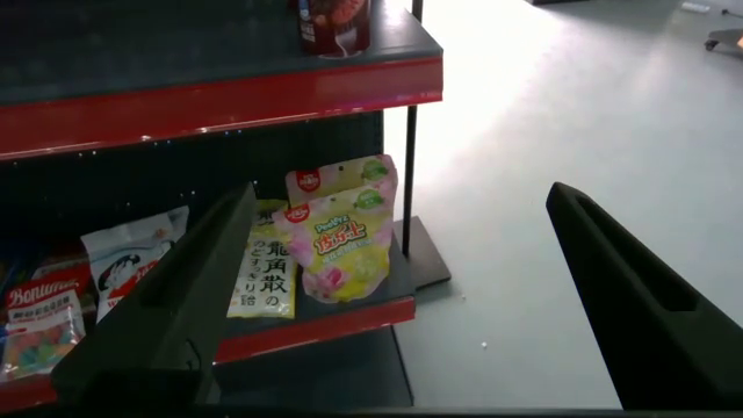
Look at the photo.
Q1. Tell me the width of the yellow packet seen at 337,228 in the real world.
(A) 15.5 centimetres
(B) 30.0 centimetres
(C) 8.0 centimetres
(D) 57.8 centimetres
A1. A

